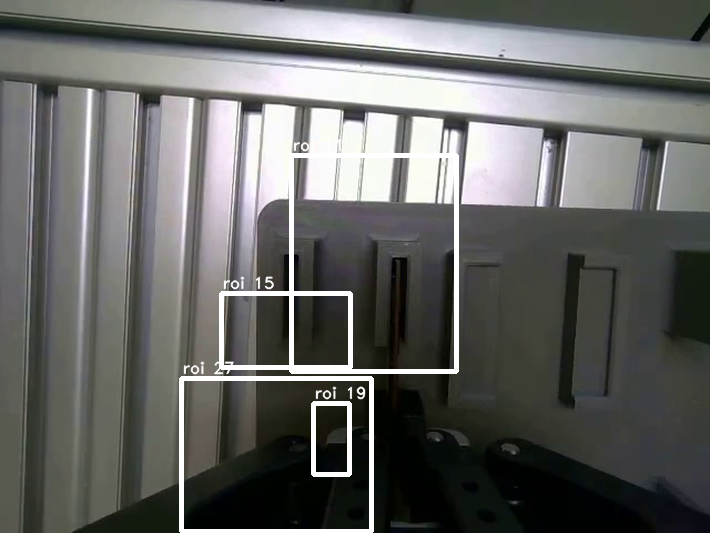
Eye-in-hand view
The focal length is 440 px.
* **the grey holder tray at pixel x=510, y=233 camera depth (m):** 0.163
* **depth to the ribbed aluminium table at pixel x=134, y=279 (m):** 0.174
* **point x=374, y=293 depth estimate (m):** 0.163
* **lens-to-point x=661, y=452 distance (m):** 0.172
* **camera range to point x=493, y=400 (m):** 0.161
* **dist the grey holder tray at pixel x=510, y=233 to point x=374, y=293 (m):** 0.056
